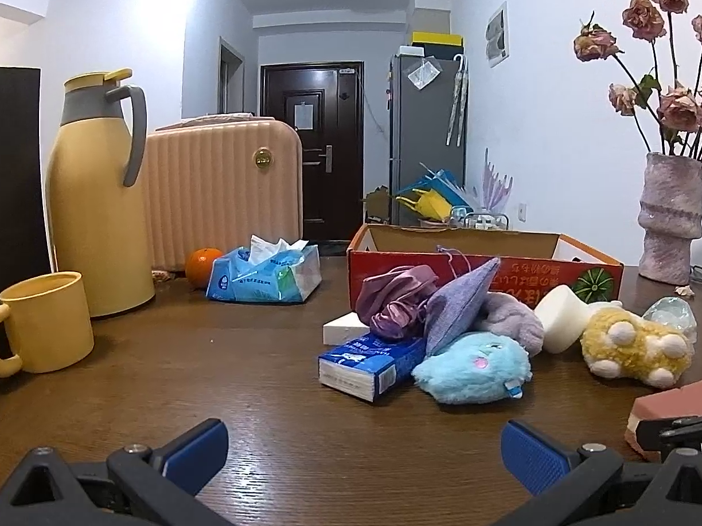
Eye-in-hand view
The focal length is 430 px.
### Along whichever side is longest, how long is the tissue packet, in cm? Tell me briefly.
Around 14.3 centimetres, longest side.

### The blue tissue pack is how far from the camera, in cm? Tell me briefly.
I'd estimate 30.5 centimetres.

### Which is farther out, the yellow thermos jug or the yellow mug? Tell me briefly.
The yellow thermos jug, I'd say.

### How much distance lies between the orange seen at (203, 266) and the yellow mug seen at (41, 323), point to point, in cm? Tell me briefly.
roughly 26.9 centimetres

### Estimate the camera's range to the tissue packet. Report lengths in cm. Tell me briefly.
Depth: 50.6 centimetres.

